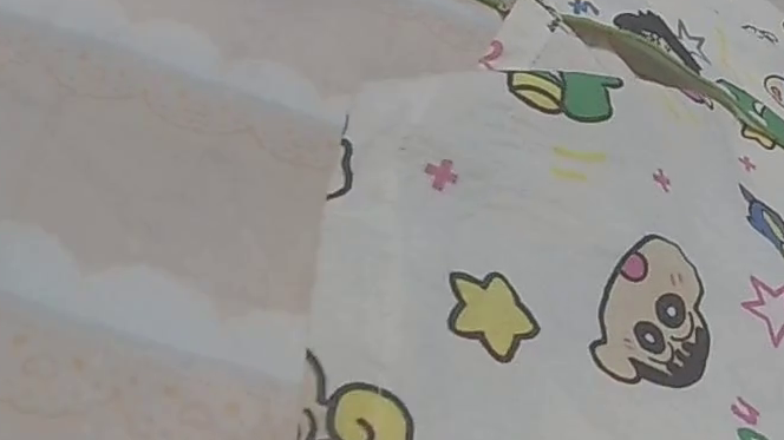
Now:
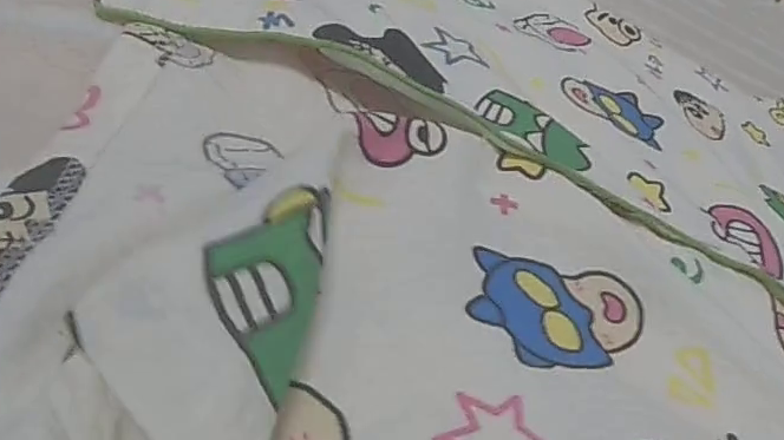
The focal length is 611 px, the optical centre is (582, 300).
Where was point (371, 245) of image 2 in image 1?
[683, 177]
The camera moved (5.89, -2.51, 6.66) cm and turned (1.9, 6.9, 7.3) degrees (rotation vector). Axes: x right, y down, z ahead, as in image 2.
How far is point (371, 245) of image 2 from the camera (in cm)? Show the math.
Match in image 1: (683, 177)
Lens distortion: small
Corrected for the turn = (683, 177) rotated by (-1.9, -6.9, -7.3) degrees = (594, 192)
Parallax in x = 594 - 371 = 223 px
Pixels from centre = 594 - 582 = 12 px
Depth = (focal length · move right - pixels from centre · move ahead) / parallax = (611 · 5.89 - 12 · 6.66) / 223 = (3598.79 - 79.92) / 223 = 3518.87 / 223 = 15.8 cm
